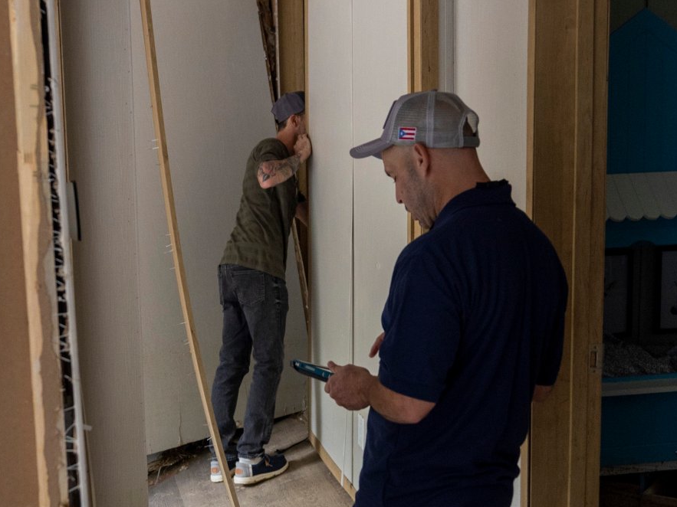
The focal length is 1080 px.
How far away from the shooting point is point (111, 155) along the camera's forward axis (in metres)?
2.74

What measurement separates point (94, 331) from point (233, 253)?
1807mm

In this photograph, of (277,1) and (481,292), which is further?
(277,1)

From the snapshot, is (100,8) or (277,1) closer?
(100,8)

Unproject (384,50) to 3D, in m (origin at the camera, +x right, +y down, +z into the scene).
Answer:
(0.15, -0.68, 3.66)

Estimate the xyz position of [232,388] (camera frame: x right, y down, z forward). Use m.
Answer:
(-0.47, 0.59, 4.72)

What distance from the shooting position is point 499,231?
2.11 meters

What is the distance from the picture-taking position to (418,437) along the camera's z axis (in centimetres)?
218

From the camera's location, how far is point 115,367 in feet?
9.26

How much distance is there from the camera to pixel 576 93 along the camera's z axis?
7.99ft

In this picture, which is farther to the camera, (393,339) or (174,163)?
(174,163)

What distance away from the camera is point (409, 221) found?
3260mm

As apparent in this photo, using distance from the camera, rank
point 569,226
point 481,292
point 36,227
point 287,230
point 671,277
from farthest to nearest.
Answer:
1. point 287,230
2. point 671,277
3. point 569,226
4. point 481,292
5. point 36,227

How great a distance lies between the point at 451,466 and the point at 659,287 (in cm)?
149

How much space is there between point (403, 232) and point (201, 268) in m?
1.53

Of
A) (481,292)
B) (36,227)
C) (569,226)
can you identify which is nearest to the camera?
(36,227)

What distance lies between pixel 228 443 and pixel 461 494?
111 inches

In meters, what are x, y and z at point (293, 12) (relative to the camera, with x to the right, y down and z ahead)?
(-0.22, -1.13, 5.08)

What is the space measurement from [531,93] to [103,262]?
1151mm

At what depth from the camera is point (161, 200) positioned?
183 inches

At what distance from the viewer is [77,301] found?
2754 mm

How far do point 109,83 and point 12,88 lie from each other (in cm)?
152

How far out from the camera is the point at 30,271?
1.21 meters
